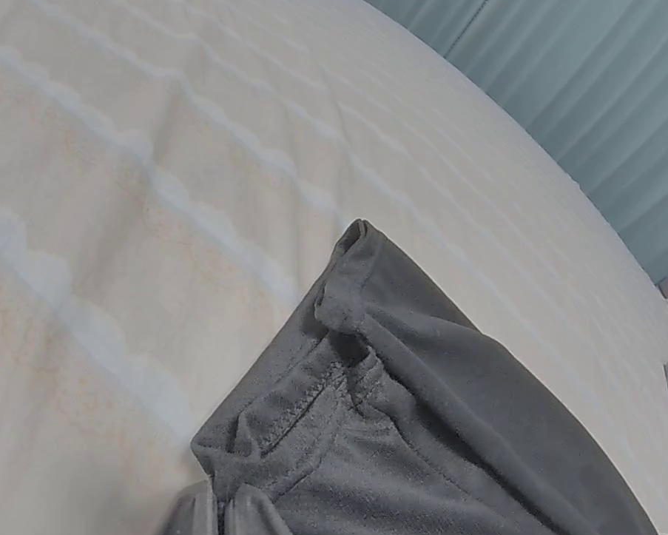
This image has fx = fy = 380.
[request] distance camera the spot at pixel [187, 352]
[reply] Roughly 12.5 centimetres.
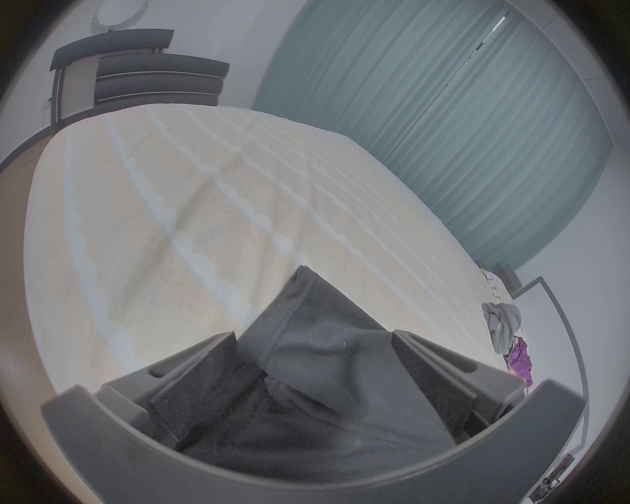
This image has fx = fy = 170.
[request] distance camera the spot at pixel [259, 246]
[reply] Roughly 15.2 centimetres.
